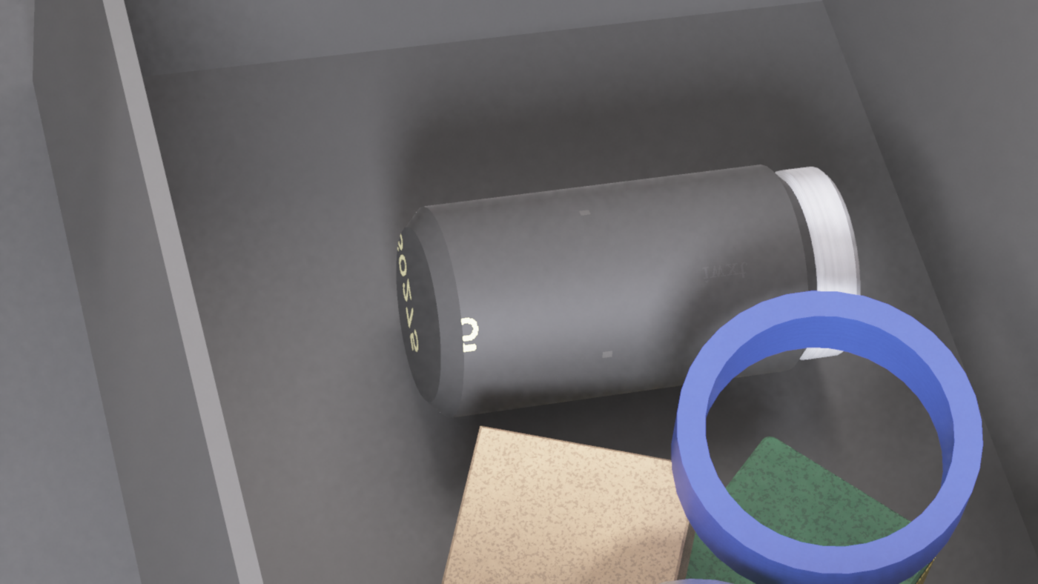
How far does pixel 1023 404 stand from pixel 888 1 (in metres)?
0.161

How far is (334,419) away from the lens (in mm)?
1113

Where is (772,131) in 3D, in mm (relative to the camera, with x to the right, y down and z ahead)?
(91, -58, 1210)

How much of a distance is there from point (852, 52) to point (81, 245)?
300mm

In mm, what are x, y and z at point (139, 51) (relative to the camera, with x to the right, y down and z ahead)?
(-133, -84, 1174)

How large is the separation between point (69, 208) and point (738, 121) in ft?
0.809

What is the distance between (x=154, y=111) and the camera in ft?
3.863

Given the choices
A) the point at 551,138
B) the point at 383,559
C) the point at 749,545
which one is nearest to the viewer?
the point at 749,545

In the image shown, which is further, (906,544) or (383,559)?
(383,559)

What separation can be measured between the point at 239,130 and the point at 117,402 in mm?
144

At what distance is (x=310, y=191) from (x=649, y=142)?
12.5 centimetres

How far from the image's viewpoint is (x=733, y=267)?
1090mm

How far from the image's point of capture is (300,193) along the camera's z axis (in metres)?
1.165

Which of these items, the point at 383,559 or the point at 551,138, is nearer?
the point at 383,559

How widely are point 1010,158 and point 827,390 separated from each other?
107mm

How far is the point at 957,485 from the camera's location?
1.013m

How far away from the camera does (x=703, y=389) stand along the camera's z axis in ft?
3.358

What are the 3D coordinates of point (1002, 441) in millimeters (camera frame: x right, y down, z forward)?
(163, 51, 1135)

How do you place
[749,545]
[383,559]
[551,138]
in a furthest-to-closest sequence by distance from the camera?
[551,138] > [383,559] > [749,545]

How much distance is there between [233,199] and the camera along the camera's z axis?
116.0cm

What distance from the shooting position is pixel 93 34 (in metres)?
1.015

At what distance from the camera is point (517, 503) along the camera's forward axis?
3.402 feet
